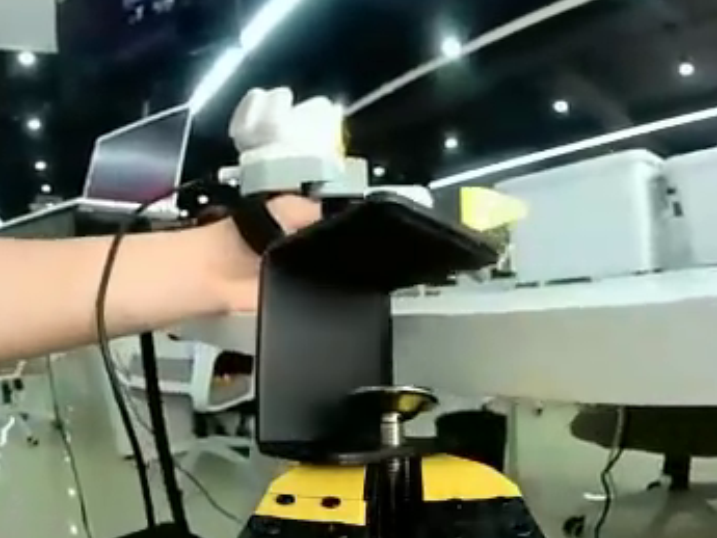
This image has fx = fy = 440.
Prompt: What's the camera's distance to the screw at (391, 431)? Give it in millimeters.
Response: 106 mm

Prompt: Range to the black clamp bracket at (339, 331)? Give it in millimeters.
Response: 128 mm

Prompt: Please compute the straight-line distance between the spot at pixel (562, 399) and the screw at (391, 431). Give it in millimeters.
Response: 43 mm

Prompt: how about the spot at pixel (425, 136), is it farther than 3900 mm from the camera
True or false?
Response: true

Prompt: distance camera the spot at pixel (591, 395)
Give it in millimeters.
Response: 91 mm

